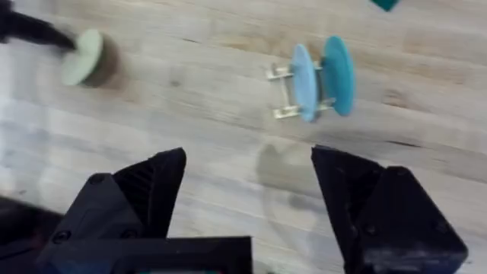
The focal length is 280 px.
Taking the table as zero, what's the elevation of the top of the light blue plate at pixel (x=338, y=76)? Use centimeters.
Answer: 11.2
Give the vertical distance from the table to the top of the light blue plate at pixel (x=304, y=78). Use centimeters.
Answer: 11.3
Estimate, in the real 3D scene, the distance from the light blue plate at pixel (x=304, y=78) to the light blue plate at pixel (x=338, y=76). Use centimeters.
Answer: 4.7
